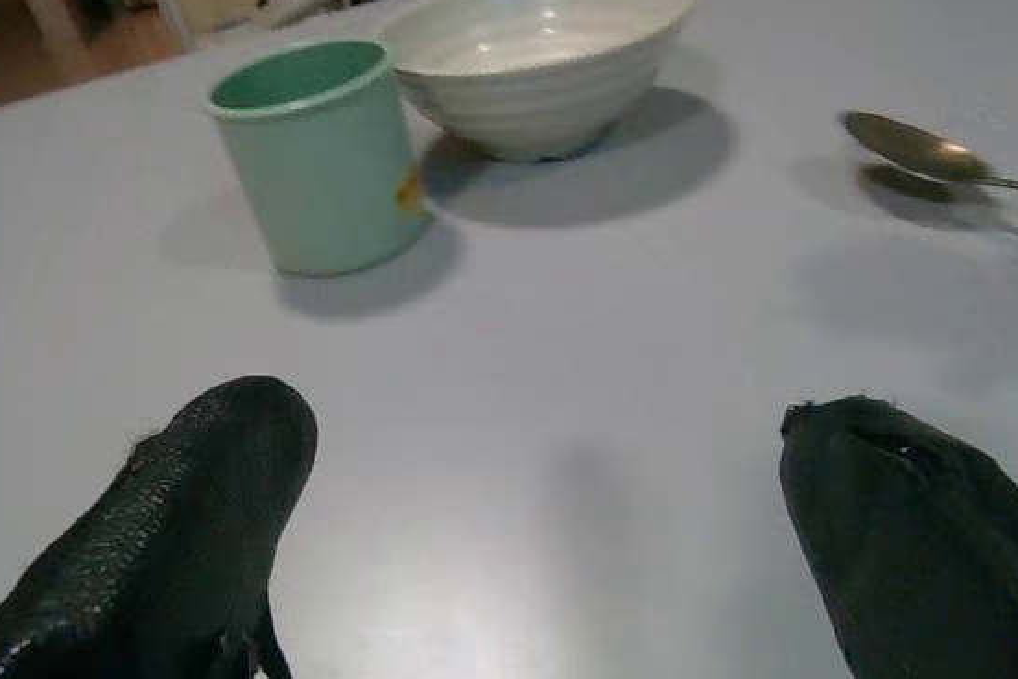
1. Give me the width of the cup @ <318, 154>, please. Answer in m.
About 0.070 metres
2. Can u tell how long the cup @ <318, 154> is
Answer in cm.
About 10.3 centimetres
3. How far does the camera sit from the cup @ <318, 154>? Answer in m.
About 0.284 metres
